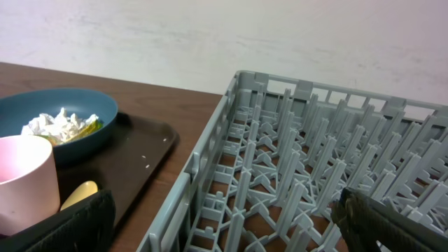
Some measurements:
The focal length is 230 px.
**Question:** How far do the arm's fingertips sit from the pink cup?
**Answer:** 22.3 centimetres.

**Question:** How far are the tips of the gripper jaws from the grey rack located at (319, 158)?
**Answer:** 27.1 centimetres.

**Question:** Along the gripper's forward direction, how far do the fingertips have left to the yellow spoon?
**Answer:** 15.1 centimetres.

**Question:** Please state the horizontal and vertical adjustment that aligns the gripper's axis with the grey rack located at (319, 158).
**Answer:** 13.9 centimetres right, then 10.8 centimetres down.

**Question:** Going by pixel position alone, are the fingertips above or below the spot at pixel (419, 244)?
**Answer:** Above.

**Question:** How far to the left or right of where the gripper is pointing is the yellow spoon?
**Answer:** 16.9 centimetres left.

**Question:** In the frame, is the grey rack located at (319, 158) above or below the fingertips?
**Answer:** Above.

